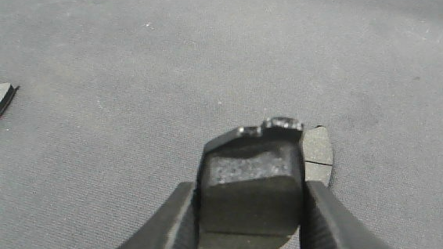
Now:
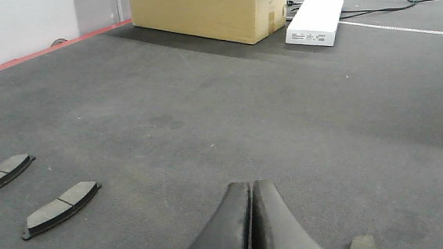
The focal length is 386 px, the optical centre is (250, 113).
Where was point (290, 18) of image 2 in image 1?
out of view
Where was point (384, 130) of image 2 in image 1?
out of view
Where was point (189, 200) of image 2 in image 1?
[126, 98]
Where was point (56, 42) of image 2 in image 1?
out of view
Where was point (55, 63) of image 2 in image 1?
out of view
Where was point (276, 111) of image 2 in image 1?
out of view
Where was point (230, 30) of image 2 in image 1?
out of view
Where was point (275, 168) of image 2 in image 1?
[222, 51]
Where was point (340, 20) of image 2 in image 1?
out of view
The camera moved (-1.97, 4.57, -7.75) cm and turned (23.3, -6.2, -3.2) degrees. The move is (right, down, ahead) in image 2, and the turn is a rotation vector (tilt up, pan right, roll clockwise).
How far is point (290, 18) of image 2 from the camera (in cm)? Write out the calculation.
In image 1: out of view, so can't triangulate
Depth by eye ≈ 136.2 cm
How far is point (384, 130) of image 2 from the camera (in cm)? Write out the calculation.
In image 1: out of view, so can't triangulate
Depth by eye ≈ 69.5 cm
